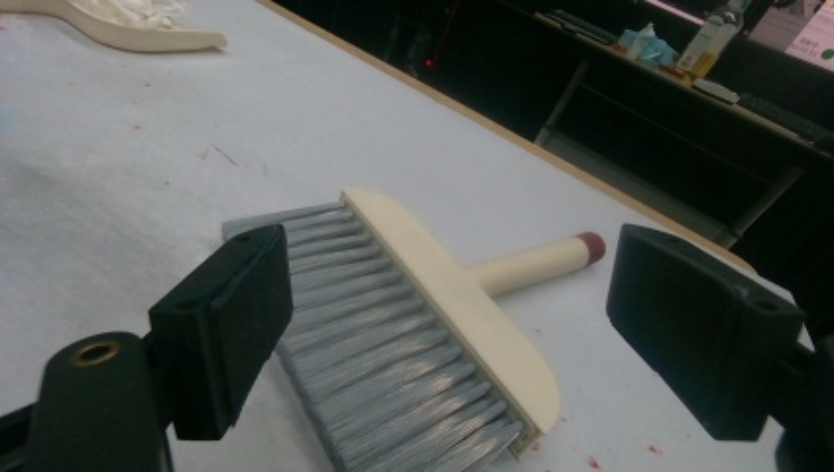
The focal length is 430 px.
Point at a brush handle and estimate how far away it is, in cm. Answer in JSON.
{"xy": [532, 266], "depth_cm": 25.7}
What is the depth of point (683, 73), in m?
1.143
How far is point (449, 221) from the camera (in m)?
0.299
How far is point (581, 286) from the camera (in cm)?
29.4
